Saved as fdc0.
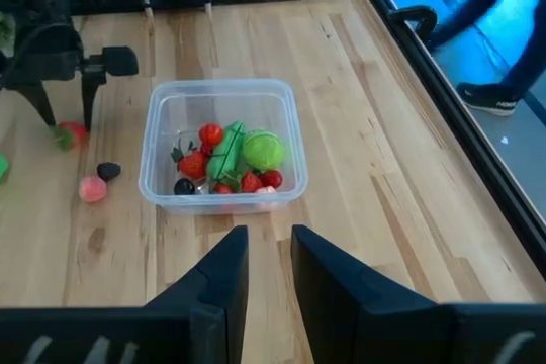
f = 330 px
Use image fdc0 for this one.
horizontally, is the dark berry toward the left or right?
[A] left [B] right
[A] left
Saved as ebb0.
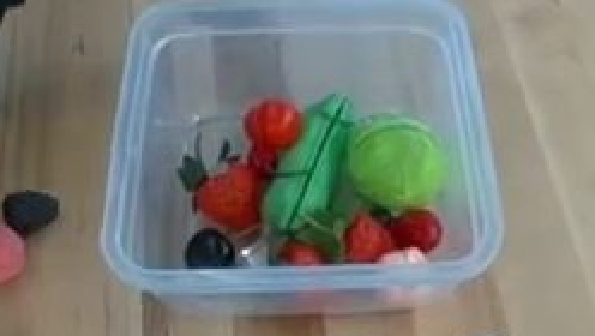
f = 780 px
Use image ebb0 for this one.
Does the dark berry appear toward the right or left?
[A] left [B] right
[A] left
